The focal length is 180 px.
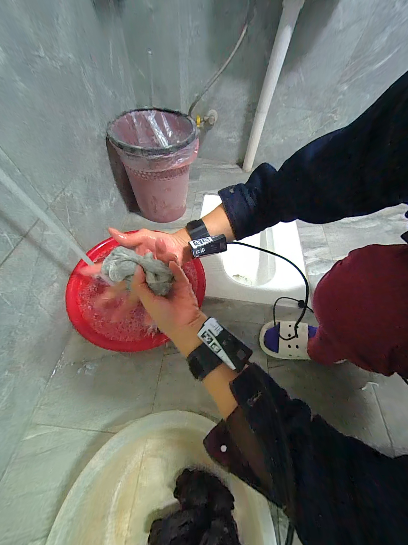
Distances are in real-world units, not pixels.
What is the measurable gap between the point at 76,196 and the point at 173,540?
29.10 inches

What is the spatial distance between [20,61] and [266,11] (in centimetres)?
71.5

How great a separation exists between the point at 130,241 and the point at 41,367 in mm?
405

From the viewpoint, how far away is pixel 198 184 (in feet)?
3.00

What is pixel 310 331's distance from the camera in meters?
0.51

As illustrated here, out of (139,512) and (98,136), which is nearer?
(139,512)

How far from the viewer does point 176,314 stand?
271mm

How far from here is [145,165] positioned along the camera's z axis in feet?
1.72

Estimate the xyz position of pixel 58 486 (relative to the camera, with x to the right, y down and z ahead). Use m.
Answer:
(-0.296, 0.436, 0.368)

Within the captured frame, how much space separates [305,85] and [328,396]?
3.670ft

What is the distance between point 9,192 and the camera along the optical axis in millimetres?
311

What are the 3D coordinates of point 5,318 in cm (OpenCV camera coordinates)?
(-36.5, 8.5, 33.2)

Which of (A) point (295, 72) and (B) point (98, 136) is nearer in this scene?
(B) point (98, 136)

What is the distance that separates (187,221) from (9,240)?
22.29 inches

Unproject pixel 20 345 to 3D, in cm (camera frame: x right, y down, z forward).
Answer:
(-37.3, 14.7, 36.6)

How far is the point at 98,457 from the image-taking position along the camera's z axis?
12.08 inches

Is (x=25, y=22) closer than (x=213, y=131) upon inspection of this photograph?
Yes

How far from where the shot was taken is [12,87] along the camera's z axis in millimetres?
301

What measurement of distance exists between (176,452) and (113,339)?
29.4 cm

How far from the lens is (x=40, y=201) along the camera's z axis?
370mm

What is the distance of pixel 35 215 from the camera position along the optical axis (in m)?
0.36

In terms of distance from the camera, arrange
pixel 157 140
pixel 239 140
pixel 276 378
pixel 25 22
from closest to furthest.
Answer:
pixel 25 22, pixel 276 378, pixel 157 140, pixel 239 140

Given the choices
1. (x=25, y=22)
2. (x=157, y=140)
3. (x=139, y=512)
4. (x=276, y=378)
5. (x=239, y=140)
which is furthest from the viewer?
(x=239, y=140)
